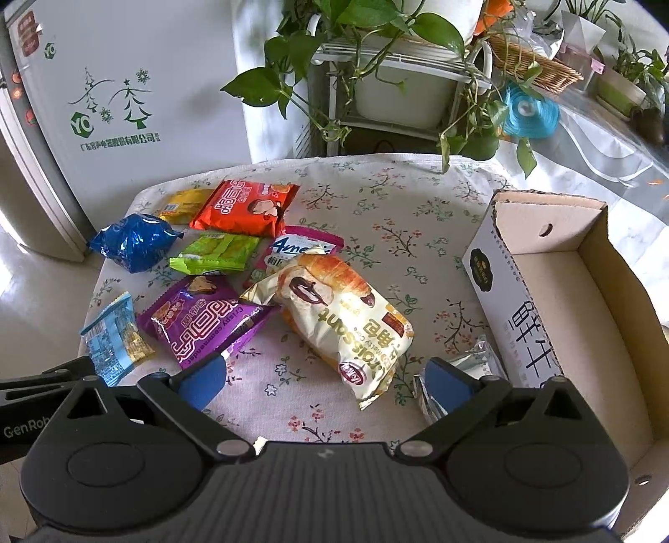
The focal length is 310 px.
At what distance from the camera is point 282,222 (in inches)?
11.76

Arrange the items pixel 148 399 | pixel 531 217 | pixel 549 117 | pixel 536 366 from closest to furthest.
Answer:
pixel 148 399 < pixel 536 366 < pixel 531 217 < pixel 549 117

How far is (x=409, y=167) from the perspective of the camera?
41.2cm

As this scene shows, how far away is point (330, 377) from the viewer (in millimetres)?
228

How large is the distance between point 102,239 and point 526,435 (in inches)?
14.42

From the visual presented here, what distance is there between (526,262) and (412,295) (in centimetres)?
13.8

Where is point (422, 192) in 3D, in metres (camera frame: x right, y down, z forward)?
(0.123, -0.119, 0.371)

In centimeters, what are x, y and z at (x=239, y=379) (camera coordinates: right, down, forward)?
(-6.7, 7.2, 22.5)

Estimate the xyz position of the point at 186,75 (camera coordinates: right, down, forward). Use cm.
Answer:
(-17.4, -26.2, 29.3)

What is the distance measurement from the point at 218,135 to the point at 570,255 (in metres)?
0.479

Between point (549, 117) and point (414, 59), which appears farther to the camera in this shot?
point (549, 117)

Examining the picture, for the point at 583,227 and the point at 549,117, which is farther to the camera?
the point at 549,117

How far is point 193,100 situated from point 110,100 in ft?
0.526

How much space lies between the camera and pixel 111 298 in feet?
0.880

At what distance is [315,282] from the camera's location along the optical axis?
21.4cm

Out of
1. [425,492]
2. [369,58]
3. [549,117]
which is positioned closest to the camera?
[425,492]

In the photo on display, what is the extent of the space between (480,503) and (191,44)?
0.429m

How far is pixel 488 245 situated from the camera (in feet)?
0.764

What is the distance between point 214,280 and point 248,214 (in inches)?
3.15

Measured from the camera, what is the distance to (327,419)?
0.686 feet

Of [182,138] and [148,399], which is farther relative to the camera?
[182,138]

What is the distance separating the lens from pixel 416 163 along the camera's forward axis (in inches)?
16.42

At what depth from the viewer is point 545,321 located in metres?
0.240
